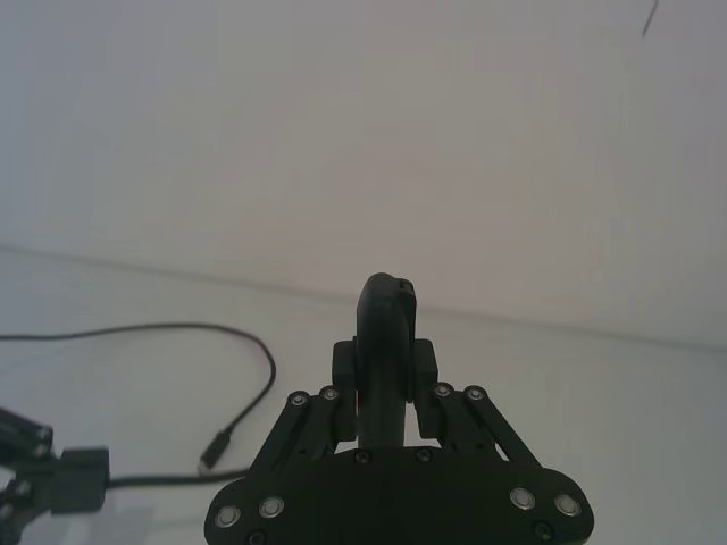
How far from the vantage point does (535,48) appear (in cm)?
41.6

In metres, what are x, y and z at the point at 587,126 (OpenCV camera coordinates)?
(0.218, -0.143, 0.435)

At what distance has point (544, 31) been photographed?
1.341 ft

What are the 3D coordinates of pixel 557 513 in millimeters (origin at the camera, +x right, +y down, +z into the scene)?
(42, 53, 96)

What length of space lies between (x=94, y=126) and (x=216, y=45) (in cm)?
20.4

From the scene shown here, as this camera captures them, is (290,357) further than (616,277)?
No

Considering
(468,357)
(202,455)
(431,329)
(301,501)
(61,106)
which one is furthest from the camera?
(61,106)

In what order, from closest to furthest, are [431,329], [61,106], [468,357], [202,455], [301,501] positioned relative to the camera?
[301,501] < [202,455] < [468,357] < [431,329] < [61,106]

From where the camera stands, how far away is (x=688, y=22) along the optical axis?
386 millimetres

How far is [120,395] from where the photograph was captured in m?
0.384

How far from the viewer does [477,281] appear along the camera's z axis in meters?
0.530

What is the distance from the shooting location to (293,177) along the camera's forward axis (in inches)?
20.63

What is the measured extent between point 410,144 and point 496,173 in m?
0.096

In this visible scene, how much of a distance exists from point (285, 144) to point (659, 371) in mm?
443

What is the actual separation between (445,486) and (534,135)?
0.421 m

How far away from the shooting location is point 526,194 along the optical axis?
18.68 inches

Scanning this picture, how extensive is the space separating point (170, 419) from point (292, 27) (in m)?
0.390

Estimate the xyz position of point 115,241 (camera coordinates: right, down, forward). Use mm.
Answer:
(-354, -44, 627)

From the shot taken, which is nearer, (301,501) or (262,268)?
(301,501)

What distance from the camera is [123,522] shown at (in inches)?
10.78

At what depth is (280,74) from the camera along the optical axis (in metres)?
0.476

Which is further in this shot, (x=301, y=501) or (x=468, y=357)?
(x=468, y=357)

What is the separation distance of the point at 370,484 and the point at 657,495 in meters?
0.275
